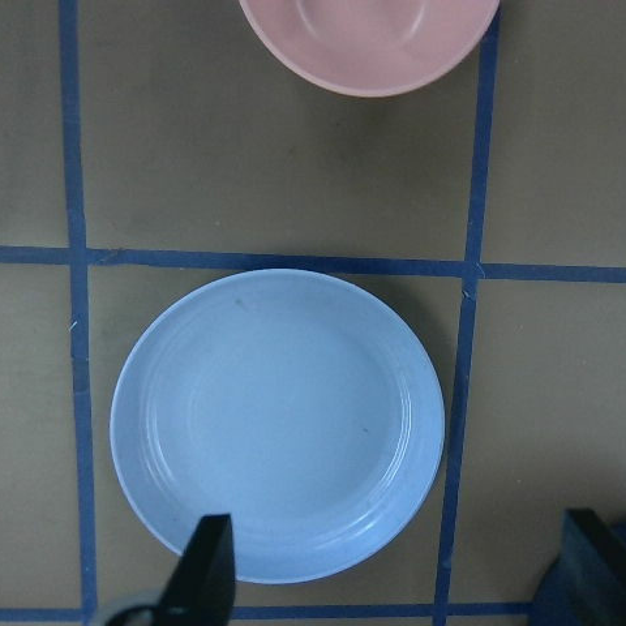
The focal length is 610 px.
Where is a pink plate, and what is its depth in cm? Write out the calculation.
Location: (351, 46)
Opposite edges: (268, 48), (472, 48)
Apparent size = 472 - 268 = 204 px
Physical size ≈ 10.2 cm
Distance from the camera = focal length × physical size / apparent size = 610 × 10.2 / 204 = 30.5 cm
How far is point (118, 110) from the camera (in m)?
0.347
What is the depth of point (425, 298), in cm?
38.2
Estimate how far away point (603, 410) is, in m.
0.406
